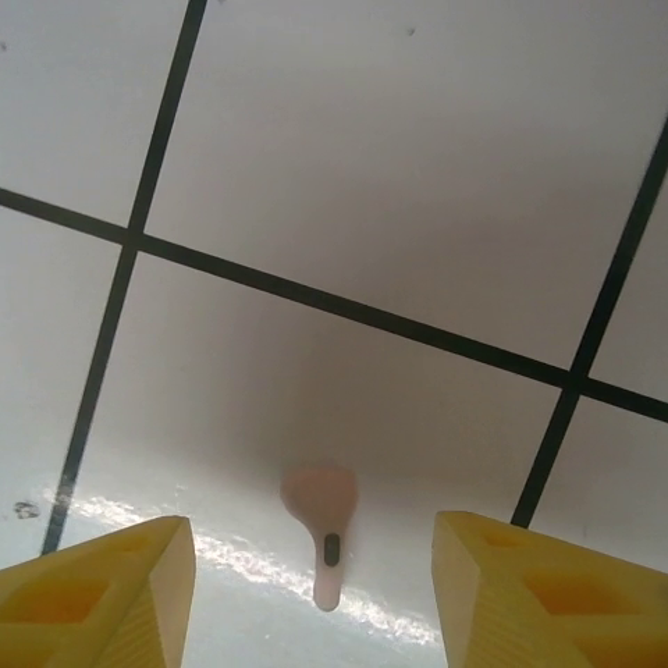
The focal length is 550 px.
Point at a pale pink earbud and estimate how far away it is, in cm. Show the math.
Pixel: (320, 494)
Edge pixels: (319, 466), (319, 607)
Apparent span = 607 - 466 = 141 px
True span ≈ 3.3 cm
Distance from the camera = focal length * true span / apparent span = 550 * 3.3 / 141 = 12.9 cm
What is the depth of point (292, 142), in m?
0.12
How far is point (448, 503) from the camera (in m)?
0.12
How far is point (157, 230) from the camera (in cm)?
12.1
